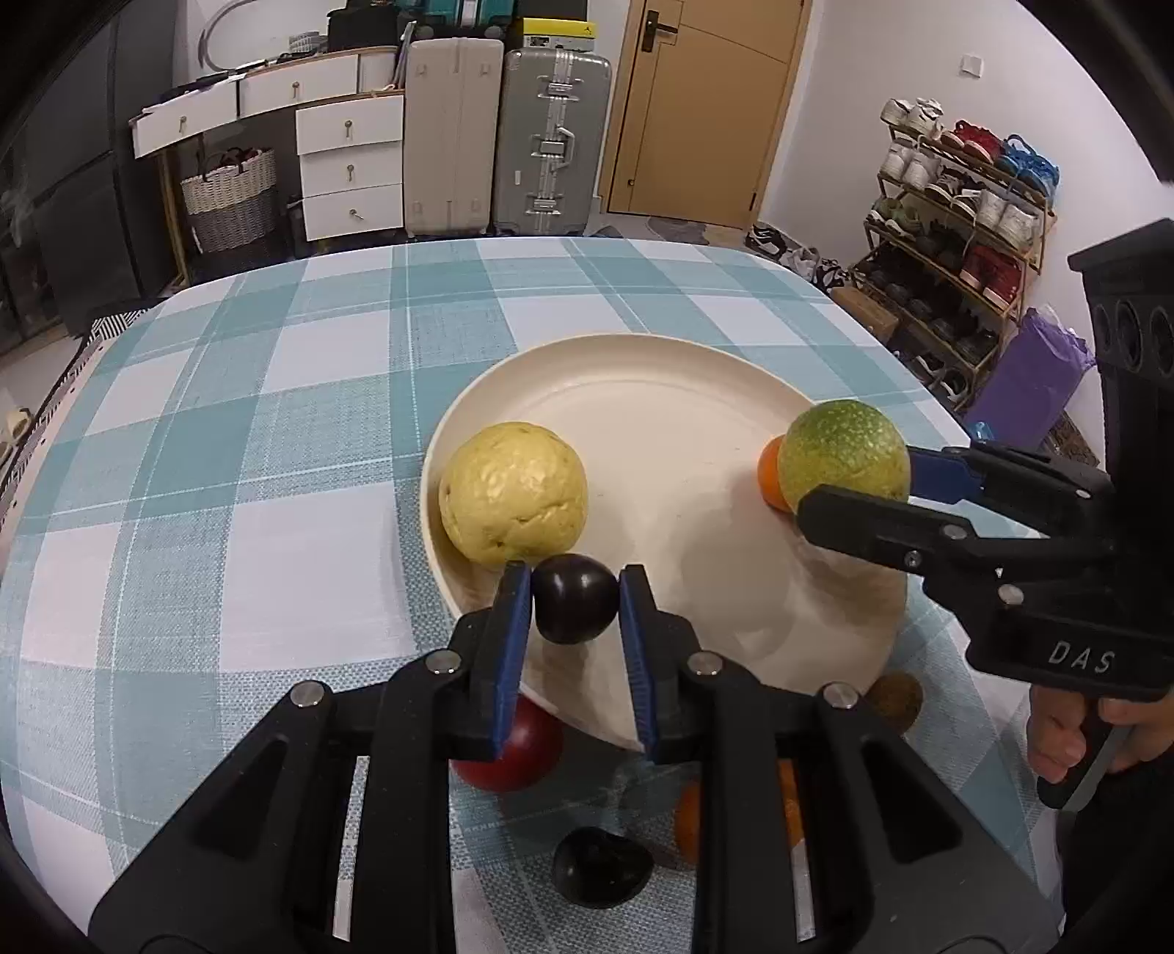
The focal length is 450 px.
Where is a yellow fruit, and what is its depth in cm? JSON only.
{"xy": [511, 485], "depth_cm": 12.5}
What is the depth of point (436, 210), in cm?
127.4
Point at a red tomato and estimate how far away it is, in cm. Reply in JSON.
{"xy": [532, 750], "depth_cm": 9.6}
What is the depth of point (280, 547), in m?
0.146
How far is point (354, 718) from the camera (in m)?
0.066
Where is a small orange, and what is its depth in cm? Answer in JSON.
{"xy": [687, 820], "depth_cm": 8.6}
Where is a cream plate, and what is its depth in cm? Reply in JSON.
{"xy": [670, 422], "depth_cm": 21.5}
